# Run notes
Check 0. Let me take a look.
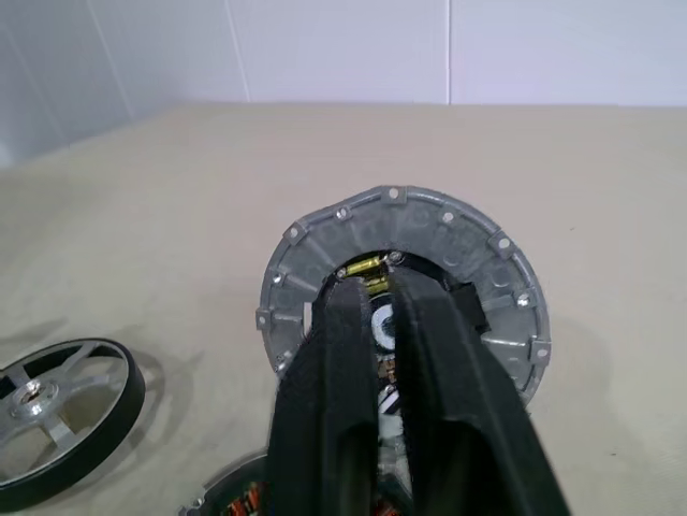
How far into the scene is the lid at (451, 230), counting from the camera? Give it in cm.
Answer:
11.3 centimetres
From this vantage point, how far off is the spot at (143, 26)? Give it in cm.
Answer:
82.4 centimetres
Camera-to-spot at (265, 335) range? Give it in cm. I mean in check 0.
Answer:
13.1 centimetres
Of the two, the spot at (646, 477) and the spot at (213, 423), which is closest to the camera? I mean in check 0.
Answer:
The spot at (646, 477)
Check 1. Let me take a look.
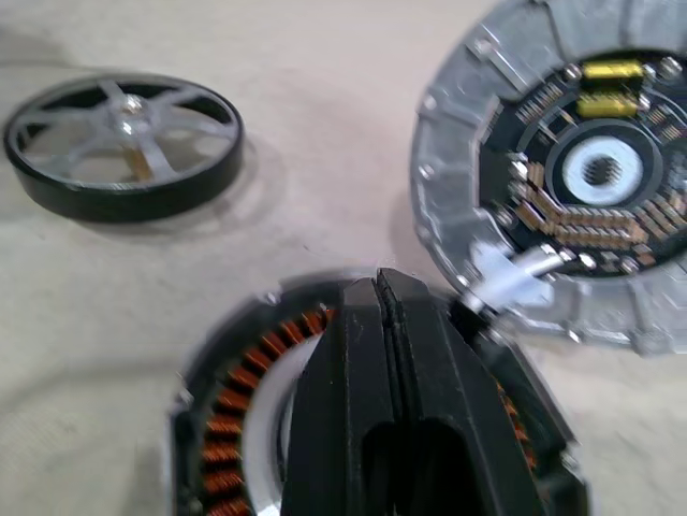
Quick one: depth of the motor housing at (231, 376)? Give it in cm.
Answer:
10.1 centimetres
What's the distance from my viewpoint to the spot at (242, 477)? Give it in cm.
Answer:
8.9 centimetres
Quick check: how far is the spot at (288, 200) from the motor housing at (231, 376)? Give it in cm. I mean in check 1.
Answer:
9.7 centimetres
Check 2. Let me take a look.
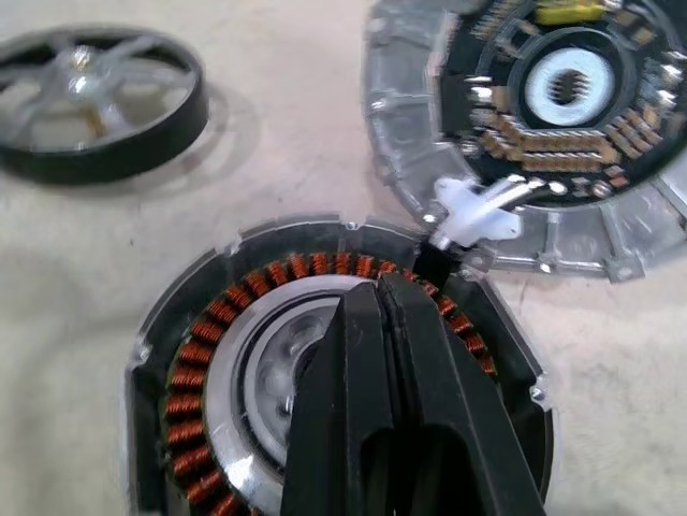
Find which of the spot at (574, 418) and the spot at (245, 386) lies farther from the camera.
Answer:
The spot at (574, 418)
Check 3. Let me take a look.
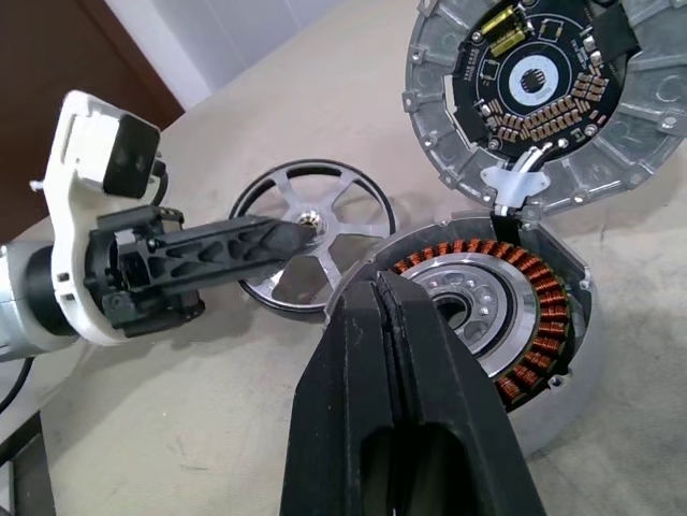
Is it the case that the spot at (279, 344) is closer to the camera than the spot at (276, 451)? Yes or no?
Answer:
No
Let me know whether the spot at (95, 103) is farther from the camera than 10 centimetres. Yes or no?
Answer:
Yes
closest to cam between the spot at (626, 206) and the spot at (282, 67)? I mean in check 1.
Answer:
The spot at (626, 206)
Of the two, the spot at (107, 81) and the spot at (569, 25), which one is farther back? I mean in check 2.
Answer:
The spot at (107, 81)
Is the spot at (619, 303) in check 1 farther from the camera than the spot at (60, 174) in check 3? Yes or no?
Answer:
No
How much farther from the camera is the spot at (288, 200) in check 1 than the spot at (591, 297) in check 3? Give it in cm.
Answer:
6.0 centimetres
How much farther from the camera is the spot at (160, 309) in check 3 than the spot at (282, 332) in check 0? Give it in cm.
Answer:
6.0 centimetres
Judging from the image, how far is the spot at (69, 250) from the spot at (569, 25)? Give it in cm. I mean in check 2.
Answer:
15.6 centimetres
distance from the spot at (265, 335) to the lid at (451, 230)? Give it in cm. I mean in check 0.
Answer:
6.4 centimetres
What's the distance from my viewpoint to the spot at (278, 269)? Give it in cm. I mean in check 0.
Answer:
12.5 centimetres
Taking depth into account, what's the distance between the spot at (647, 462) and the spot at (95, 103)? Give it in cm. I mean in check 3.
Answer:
23.7 centimetres
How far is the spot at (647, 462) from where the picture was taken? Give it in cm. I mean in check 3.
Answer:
11.2 centimetres
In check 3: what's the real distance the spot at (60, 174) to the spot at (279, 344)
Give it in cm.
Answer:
12.5 centimetres
